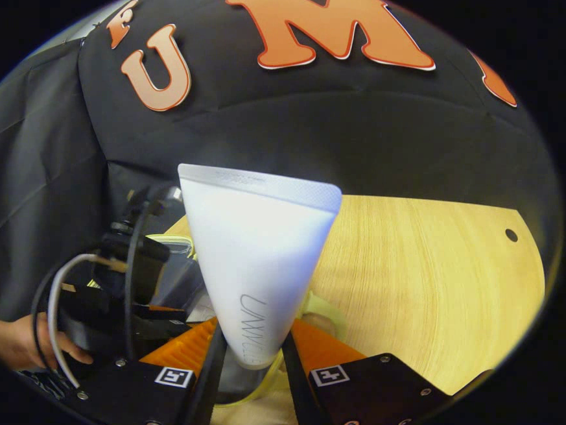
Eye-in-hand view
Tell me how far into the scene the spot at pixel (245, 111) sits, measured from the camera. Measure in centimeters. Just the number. 43.5
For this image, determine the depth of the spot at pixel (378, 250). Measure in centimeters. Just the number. 37.1
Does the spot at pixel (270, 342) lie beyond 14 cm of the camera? no
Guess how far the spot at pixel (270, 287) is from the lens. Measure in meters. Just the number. 0.067
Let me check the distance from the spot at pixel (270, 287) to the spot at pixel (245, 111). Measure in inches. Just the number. 19.0
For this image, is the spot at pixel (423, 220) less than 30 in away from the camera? yes
